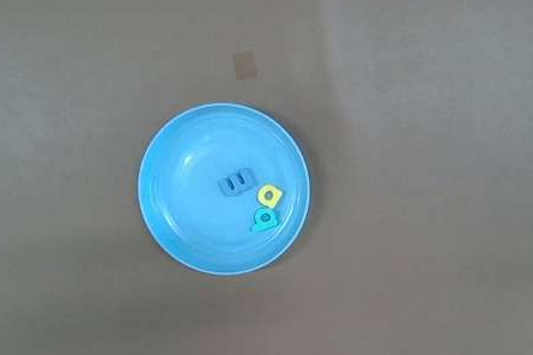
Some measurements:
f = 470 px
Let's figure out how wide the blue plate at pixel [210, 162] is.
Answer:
The blue plate at pixel [210, 162]: about 0.197 m.
